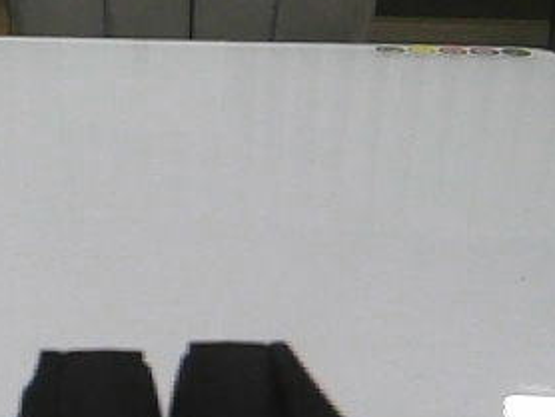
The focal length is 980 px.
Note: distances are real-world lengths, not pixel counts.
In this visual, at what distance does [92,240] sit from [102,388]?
1.497ft

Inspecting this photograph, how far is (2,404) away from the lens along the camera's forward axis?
0.41 metres

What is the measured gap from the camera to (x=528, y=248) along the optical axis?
23.12 inches

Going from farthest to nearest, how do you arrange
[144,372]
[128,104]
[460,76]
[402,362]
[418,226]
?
[460,76] → [128,104] → [418,226] → [402,362] → [144,372]

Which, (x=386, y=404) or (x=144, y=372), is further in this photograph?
(x=386, y=404)

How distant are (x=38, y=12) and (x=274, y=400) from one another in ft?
3.92

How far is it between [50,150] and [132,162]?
0.194ft

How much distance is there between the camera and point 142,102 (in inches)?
29.72

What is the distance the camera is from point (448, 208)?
0.62m

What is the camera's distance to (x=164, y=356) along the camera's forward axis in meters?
0.46

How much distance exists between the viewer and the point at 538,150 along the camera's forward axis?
0.72 metres

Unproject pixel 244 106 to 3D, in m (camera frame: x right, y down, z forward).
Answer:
(-0.025, -0.079, 0.764)

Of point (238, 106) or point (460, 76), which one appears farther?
point (460, 76)

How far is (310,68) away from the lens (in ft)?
2.80

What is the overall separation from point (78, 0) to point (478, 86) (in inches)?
24.94

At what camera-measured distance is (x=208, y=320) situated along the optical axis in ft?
1.60

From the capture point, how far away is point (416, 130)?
739 mm

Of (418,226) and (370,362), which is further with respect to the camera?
(418,226)

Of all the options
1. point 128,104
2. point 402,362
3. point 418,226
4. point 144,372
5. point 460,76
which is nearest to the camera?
point 144,372

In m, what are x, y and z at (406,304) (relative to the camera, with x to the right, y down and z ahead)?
(0.064, 0.048, 0.519)

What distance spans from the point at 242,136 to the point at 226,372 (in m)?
0.60

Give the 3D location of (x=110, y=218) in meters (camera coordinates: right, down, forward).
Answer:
(-0.099, 0.006, 0.579)

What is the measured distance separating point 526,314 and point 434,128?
9.82 inches
